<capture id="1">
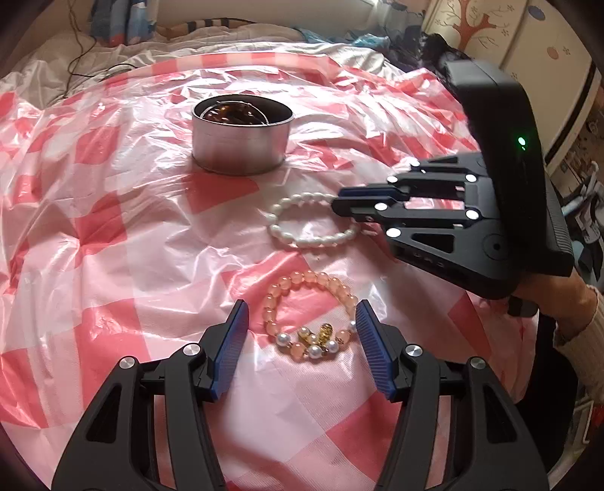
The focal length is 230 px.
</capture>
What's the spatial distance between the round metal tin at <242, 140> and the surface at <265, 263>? 10.0 cm
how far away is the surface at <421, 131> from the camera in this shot 37.6 cm
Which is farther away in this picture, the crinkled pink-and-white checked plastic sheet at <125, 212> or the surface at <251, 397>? the crinkled pink-and-white checked plastic sheet at <125, 212>
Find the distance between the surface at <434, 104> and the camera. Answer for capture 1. 59.5 cm
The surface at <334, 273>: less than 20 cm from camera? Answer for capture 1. yes
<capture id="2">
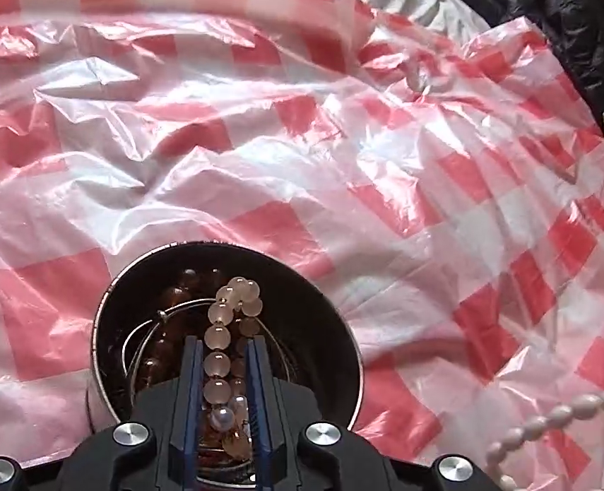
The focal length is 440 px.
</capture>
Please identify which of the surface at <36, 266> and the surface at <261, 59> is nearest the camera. the surface at <36, 266>
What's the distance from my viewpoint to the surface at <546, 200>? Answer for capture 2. 42.1 cm
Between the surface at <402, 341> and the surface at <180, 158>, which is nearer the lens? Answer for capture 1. the surface at <402, 341>
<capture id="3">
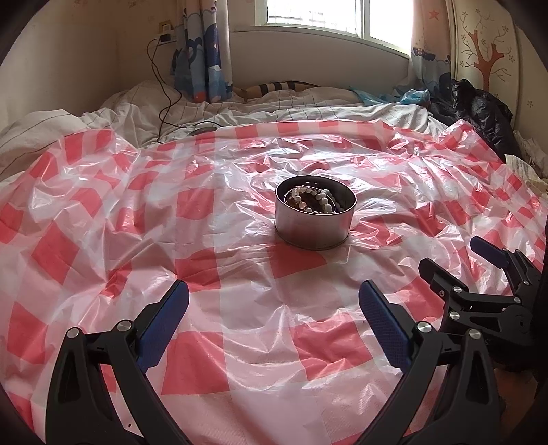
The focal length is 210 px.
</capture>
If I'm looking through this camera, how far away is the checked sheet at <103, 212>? 24.8 cm
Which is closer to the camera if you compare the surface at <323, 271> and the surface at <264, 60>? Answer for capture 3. the surface at <323, 271>
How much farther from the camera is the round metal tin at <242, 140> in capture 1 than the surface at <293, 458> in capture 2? 9.2 cm
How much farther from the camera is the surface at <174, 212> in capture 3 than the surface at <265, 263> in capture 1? 10.5 cm
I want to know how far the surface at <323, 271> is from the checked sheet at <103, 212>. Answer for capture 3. 32.0 cm
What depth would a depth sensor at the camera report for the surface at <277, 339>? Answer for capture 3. 15.4 cm
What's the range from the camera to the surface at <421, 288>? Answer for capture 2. 25.3 cm
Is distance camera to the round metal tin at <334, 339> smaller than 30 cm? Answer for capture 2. yes
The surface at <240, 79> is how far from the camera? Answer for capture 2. 34.2 cm
